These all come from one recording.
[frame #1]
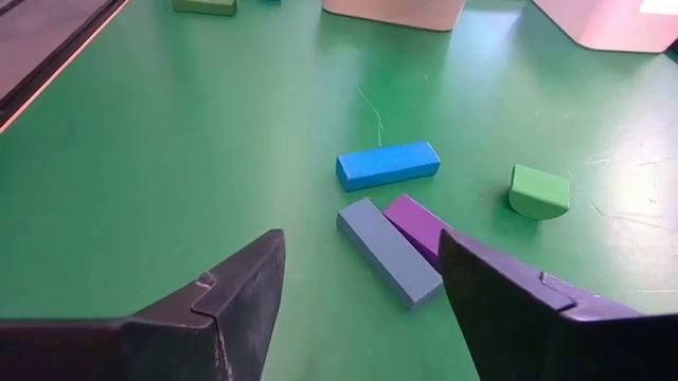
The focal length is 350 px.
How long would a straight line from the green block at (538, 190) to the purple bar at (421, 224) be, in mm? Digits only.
91
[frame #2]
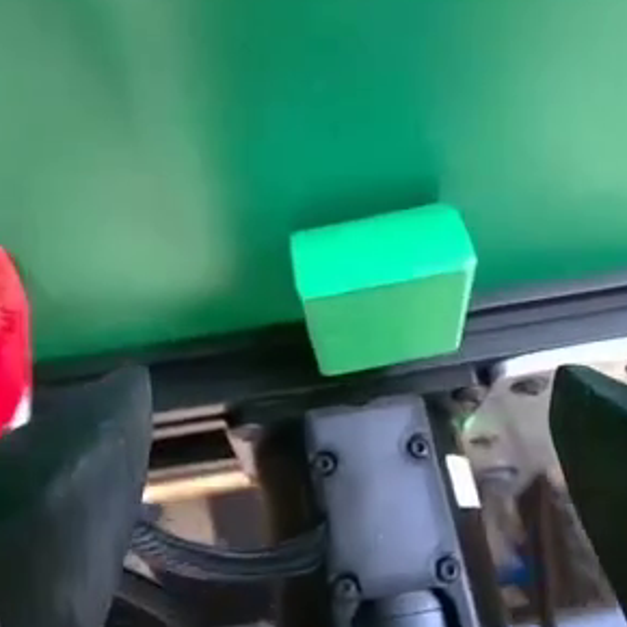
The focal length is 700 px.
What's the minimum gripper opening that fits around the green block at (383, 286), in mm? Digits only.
35
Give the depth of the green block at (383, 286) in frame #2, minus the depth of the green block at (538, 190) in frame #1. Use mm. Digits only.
-99
